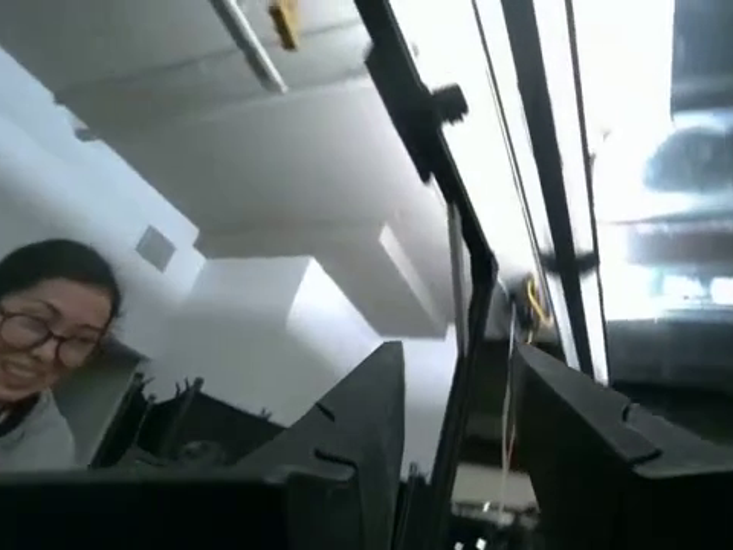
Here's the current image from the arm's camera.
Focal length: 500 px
Tell which is farther away: point <251, 252> or point <384, 208>.
=> point <251, 252>
From the camera, how far is point <219, 281>? [feet] Just the number.
=> 12.8
Find the depth of point <289, 333>. [feet] Just the number.
=> 11.1
Can you tell how far point <235, 214> is from the camera? [feet] Just the number.
=> 12.1
Find the depth of point <332, 313>. [feet] Just the number.
=> 12.0
Point <219, 281> and point <289, 333>: distance? [feet] Just the number.
=> 2.9
dist point <251, 252> to point <332, 313>? [feet] Just the number.
=> 2.5
What is the depth value of point <174, 342>? [feet] Just the number.
=> 12.1
